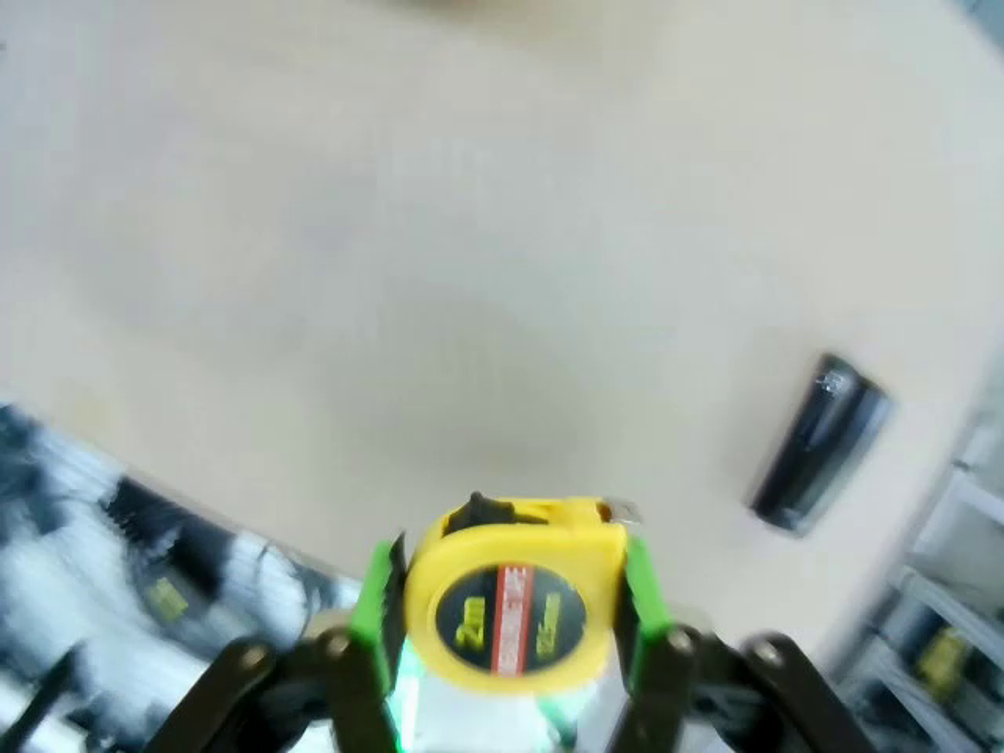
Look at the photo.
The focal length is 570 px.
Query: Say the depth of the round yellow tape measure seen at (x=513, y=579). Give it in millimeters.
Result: ~134 mm.
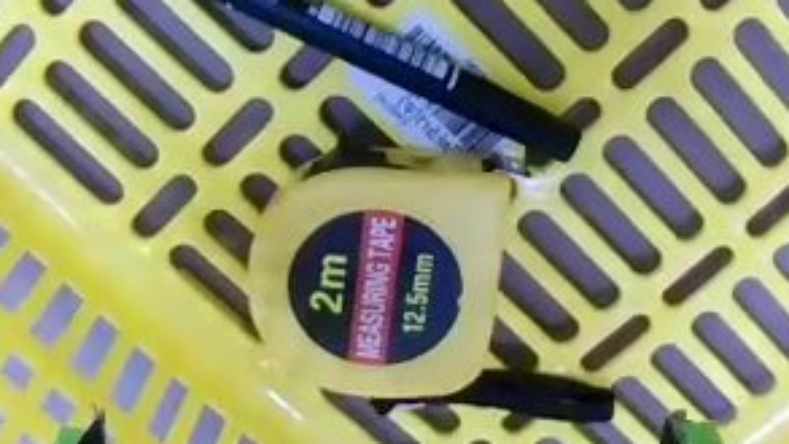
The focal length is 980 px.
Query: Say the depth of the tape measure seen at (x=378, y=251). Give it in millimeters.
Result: ~215 mm.
